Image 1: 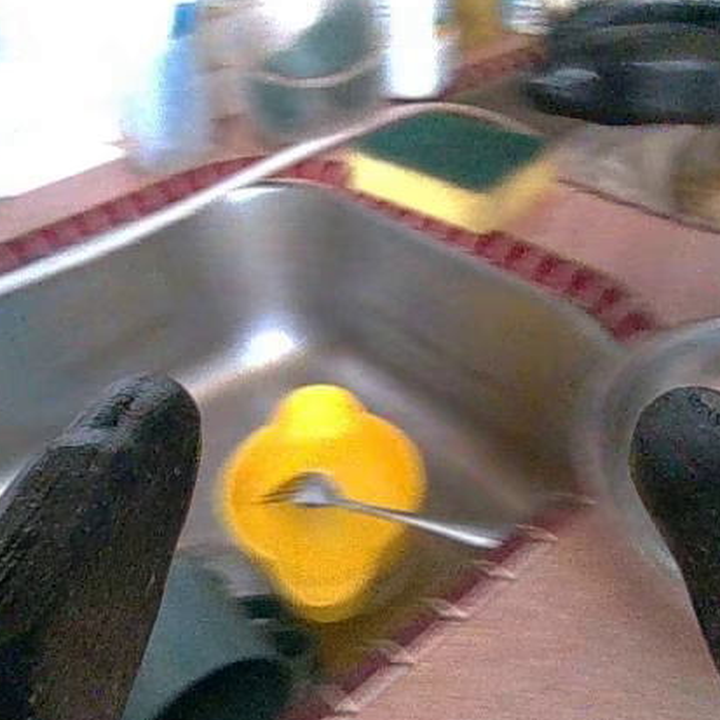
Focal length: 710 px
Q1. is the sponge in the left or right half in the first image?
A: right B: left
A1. A

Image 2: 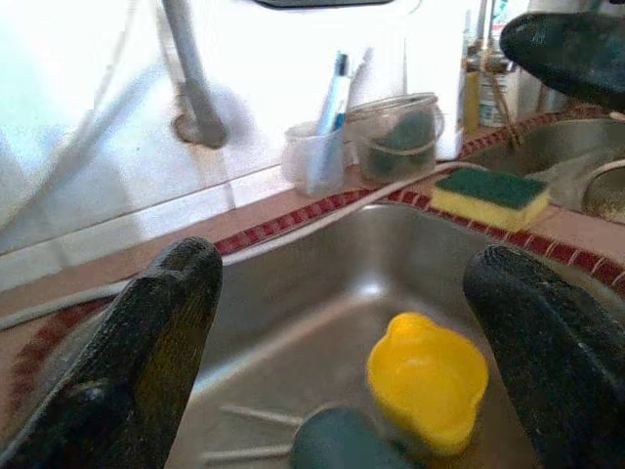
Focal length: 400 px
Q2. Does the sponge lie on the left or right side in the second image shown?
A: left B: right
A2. B

